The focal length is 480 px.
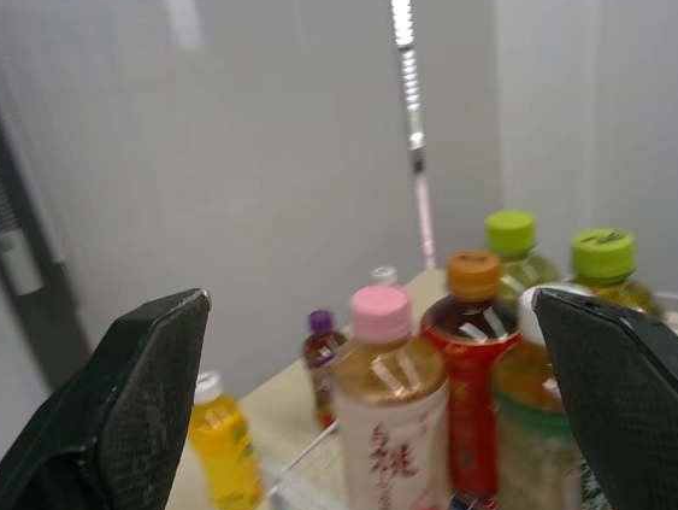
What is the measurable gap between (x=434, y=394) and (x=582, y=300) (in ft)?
0.52

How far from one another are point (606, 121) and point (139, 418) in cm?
96.7

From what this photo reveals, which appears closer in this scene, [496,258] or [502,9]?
[496,258]

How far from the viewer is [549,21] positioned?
834 mm

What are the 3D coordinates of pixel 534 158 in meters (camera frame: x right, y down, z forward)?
(0.374, -0.185, 0.915)

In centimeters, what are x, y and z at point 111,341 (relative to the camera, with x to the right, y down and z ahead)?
(-3.5, 1.3, 7.1)

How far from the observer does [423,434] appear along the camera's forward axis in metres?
0.24

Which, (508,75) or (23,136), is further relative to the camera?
(508,75)

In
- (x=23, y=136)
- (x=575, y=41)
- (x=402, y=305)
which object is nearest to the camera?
(x=402, y=305)

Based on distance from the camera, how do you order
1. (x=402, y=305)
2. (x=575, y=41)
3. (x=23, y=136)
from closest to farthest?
1. (x=402, y=305)
2. (x=23, y=136)
3. (x=575, y=41)

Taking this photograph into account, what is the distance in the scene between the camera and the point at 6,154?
490 mm

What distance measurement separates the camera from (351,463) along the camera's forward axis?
25.5 centimetres

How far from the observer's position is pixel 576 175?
890 mm

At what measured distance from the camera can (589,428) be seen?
0.08m

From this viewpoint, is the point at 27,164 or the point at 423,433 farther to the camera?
the point at 27,164

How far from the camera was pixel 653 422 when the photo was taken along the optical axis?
0.07m

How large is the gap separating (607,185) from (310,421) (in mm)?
689

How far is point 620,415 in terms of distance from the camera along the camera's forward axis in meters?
0.07

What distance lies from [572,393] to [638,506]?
2.1 centimetres

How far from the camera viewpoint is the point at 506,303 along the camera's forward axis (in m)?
0.27

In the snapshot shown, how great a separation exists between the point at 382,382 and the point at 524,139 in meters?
0.80

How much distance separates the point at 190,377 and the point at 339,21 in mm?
894

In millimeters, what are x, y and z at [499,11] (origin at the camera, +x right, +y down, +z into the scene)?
(286, -435, 848)
